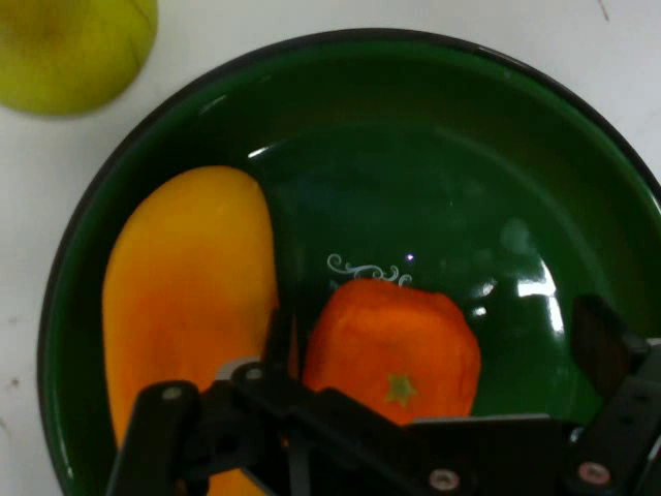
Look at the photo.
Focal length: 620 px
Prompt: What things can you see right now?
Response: I can see a green bowl with a dark rim, a long yellow-orange fruit, a round orange fruit, part of a yellow-green fruit, and my black gripper.

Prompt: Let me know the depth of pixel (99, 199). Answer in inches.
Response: 8

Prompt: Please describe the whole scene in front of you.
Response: A shiny green dish with a dark rim sits on a white surface, holding a long yellow-orange fruit and a rounder orange one with a star-shaped mark. Part of a yellow-green fruit shows outside the dish at the upper left. My black gripper reaches in from the bottom of the view.

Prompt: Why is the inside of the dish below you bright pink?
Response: It isn't pink; it's green.

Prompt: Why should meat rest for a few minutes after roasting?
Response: Resting helps the meat hold on to its juices when it is cut.

